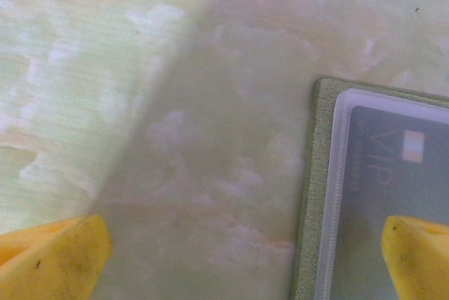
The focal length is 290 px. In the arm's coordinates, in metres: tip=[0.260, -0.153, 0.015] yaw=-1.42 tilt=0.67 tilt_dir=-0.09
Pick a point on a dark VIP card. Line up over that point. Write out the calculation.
Dark VIP card: pixel (417, 166)
Where the gripper would land: (238, 209)
Error right in the picture ≈ 0.069 m
Error up in the picture ≈ 0.016 m
Picture right, in the arm's axes = (cos(yaw), sin(yaw)) = (cos(-1.42), sin(-1.42)) = (0.150, -0.989)
Picture up, in the arm's axes = (-sin(yaw), cos(yaw)) = (0.989, 0.150)
Move = error right × picture right + error up × picture up = 0.069 × (0.150, -0.989) + 0.016 × (0.989, 0.150) = (0.026, -0.066) m
New position = tip + move = (0.260, -0.153) + (0.026, -0.066) = (0.286, -0.219) m
Length of the move = √(0.026² + (-0.066)²) = 0.071 m
Lined up to begin with (within 0.02 m)? 0.071 ≥ 0.02, so no
